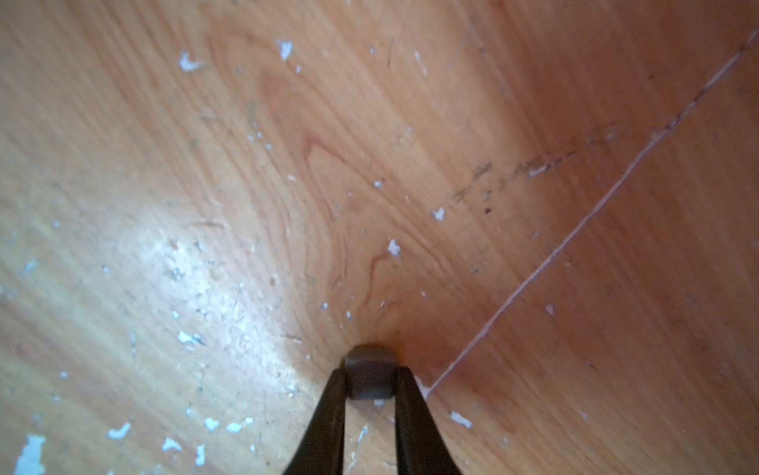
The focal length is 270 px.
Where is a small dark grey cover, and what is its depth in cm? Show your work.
Location: (370, 361)
Edge pixels: (346, 372), (396, 372)
Size in pixels = 396 − 346 = 50 px
Physical size ≈ 1.7 cm
Distance = focal length × physical size / size in pixels = 270 × 1.7 / 50 = 9.2 cm
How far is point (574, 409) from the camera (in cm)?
10.9
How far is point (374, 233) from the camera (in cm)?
9.0
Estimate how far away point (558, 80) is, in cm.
8.5
